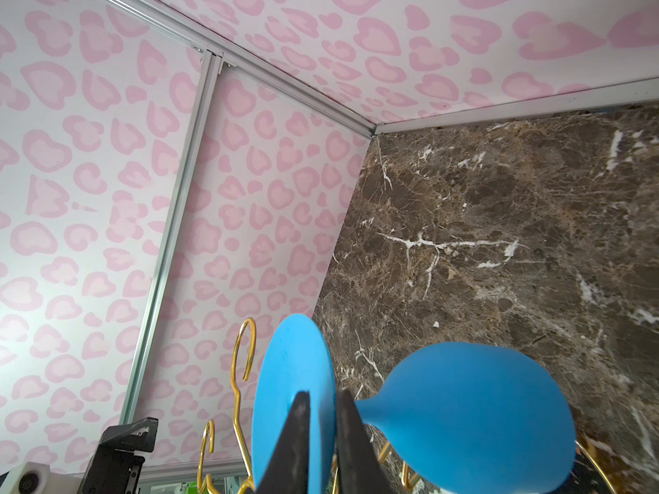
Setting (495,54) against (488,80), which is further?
(488,80)

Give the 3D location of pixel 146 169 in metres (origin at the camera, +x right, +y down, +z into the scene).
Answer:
(-0.397, -0.156, 0.586)

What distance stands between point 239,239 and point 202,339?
0.279 metres

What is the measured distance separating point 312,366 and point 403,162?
1.747 ft

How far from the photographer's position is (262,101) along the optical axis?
2.100 feet

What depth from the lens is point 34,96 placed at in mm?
489

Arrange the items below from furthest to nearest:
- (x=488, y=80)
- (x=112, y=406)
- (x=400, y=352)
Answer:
(x=112, y=406)
(x=400, y=352)
(x=488, y=80)

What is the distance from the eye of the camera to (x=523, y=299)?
33.0 centimetres

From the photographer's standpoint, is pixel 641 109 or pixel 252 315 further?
pixel 252 315

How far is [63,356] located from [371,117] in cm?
90.4

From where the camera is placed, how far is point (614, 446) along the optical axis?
24.5cm

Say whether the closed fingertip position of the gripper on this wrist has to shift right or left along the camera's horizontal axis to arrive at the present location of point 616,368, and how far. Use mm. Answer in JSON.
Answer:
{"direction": "right", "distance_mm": 259}

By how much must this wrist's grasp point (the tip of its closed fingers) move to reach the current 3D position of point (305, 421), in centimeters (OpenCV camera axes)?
(-0.3, -0.4, -1.6)

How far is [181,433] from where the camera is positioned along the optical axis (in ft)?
2.576

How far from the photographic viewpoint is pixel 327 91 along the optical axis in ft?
2.090

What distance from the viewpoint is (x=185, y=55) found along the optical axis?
0.560 metres

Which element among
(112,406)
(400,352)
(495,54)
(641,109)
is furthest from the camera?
(112,406)

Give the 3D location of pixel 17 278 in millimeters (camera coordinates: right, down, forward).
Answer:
(-644, 60, 547)

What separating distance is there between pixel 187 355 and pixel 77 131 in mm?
538

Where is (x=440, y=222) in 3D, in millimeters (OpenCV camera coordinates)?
(181, -37, 460)

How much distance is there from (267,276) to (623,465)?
67.8 centimetres

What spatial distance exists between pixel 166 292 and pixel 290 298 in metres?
0.324

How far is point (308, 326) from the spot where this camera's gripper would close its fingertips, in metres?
0.030

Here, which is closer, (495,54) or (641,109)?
(641,109)

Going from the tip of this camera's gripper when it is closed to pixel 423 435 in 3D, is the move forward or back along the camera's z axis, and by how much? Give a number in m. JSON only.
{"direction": "forward", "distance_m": 0.042}

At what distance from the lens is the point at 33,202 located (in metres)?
0.527

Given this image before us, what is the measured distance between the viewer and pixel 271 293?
0.781 metres
